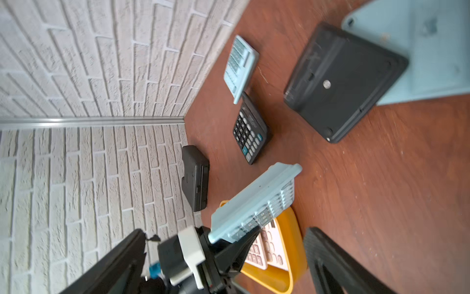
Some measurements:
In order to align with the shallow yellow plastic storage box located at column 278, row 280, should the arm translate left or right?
right
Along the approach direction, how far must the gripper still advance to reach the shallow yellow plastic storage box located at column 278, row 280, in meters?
0.124 m
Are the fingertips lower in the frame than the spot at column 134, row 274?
no
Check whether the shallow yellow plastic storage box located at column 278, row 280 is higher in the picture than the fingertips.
no
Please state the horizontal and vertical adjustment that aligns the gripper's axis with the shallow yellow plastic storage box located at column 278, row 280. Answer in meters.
right: 0.104 m and down: 0.295 m
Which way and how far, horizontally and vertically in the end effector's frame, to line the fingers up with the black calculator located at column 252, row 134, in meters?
right: 0.058 m and down: 0.070 m
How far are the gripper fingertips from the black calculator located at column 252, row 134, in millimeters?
319 mm
